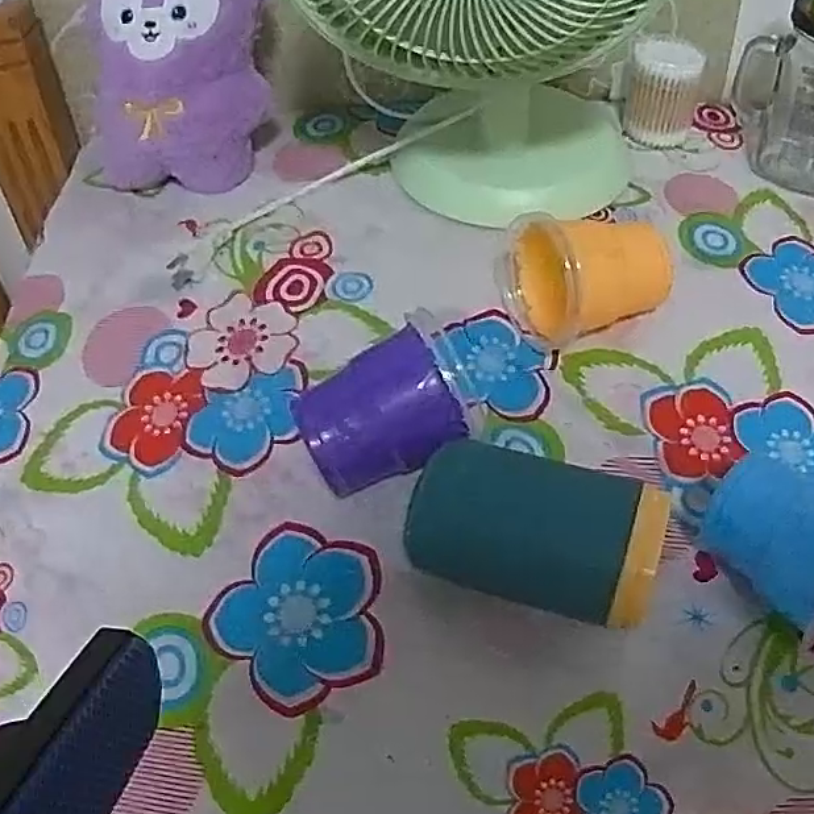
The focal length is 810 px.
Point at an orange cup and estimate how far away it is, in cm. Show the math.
Location: (572, 278)
Opposite edges: (581, 335), (589, 219)
Size in the image = √((589 − 581)² + (335 − 219)²) = 116 px
Actual size ≈ 6.5 cm
Depth = focal length × actual size ÷ size in the image = 810 × 6.5 ÷ 116 = 45.4 cm
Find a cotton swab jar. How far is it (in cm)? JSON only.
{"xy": [667, 70], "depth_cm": 56.1}
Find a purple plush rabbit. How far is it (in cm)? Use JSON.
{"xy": [185, 100], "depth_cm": 50.8}
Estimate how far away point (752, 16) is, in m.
0.606
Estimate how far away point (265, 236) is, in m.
0.534
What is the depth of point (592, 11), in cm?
38.5
